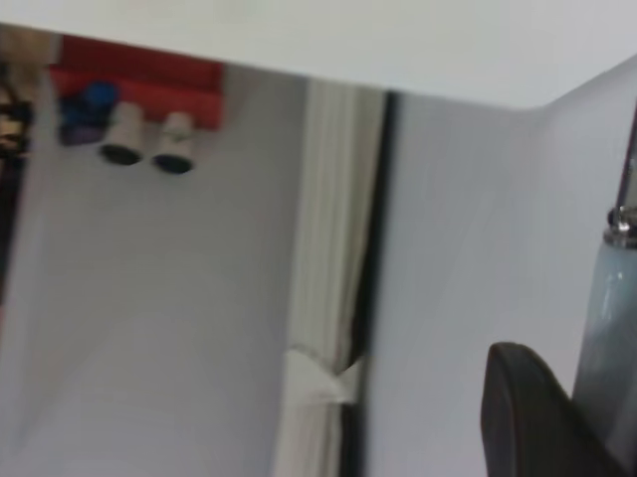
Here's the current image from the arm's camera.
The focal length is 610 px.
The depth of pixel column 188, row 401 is 169 centimetres.
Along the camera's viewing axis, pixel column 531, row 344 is 72 centimetres out.
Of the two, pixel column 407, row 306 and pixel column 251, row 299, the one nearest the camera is pixel column 407, row 306.
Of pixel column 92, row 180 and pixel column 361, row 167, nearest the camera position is pixel column 361, row 167.
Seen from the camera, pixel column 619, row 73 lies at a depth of 60 centimetres.
